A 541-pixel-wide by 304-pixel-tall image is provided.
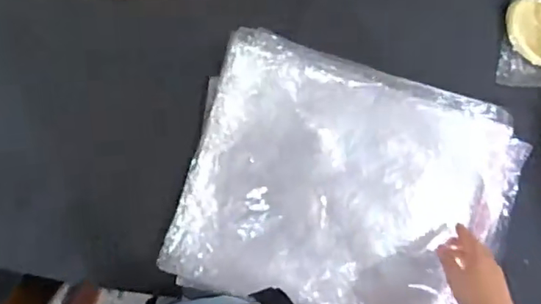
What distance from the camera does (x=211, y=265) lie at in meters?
0.682

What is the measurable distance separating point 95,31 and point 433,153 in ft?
1.561

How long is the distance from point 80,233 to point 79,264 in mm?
43

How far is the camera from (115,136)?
0.768 meters

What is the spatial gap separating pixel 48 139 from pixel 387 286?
1.598 ft

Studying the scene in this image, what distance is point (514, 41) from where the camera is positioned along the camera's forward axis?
0.763 metres

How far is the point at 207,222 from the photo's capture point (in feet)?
2.245

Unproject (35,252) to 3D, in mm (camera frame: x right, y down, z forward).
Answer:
(-312, 134, 747)

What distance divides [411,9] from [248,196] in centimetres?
37.8

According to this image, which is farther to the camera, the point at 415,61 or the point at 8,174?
the point at 415,61

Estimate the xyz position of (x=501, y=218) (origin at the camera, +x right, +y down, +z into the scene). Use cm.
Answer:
(31.0, 8.9, 74.2)

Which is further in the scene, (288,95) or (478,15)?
(478,15)

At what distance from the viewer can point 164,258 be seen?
66.8 cm

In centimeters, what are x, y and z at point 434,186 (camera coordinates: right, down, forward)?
(21.8, 4.6, 73.9)

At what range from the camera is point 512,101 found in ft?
2.540

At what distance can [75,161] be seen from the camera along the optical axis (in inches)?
29.92

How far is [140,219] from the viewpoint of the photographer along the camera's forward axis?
0.783 metres

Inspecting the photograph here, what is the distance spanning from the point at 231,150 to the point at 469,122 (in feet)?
1.040

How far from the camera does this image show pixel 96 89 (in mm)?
753

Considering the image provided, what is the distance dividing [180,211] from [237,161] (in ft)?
0.307
